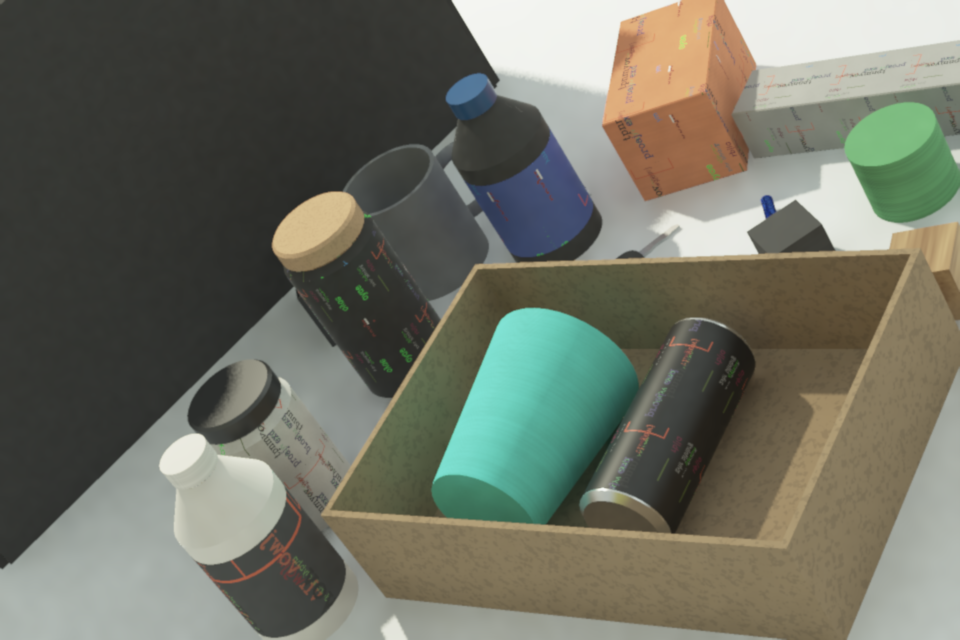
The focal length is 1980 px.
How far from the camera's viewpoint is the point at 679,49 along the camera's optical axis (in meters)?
1.302

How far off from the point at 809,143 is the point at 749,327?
179mm

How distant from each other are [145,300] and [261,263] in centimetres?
9.5

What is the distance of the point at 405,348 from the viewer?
1.261 meters

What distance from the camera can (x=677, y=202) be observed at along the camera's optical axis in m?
1.301

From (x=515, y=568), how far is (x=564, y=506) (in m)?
0.085

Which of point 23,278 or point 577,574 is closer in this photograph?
point 577,574

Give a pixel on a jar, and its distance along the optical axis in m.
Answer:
(269, 432), 1.177 m

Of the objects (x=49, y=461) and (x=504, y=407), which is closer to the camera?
(x=504, y=407)

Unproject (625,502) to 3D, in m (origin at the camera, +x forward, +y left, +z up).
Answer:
(1.038, -0.076, -0.096)

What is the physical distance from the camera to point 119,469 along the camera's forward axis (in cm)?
139.2

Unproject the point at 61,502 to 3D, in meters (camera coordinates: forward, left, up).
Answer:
(1.383, 0.292, -0.127)

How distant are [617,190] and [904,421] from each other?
1.240 feet

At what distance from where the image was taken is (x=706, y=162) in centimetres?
128.8

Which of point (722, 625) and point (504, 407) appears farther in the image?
point (504, 407)

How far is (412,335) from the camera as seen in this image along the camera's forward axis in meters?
1.261

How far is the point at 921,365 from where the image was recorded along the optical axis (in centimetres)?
103.1

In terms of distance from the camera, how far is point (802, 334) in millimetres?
1123
